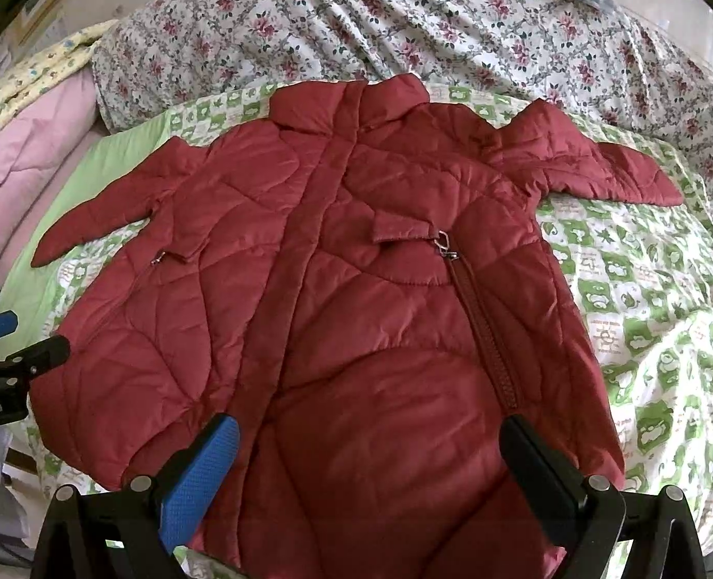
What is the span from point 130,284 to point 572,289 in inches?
17.83

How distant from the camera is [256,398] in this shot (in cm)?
21.3

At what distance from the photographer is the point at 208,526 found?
0.485 ft

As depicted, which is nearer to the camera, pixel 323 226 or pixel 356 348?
pixel 356 348

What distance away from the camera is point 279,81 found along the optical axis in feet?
1.742

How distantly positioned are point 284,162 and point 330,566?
431mm

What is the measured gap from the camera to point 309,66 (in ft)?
1.660

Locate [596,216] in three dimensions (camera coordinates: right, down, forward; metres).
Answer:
(0.289, -0.098, 0.301)

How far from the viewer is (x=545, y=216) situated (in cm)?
31.3

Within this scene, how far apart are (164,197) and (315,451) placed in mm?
416

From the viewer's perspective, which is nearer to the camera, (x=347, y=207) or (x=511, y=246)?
(x=511, y=246)

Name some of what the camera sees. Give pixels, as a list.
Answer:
- floral sheet [412,28]

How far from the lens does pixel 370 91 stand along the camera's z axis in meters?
0.439

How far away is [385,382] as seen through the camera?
0.616 feet

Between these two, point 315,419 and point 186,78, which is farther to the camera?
point 186,78

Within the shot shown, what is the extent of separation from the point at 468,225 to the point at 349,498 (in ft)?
0.793

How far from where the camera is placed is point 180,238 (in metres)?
0.323

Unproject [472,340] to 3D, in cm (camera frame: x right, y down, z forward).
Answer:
(7.7, 3.3, 20.1)
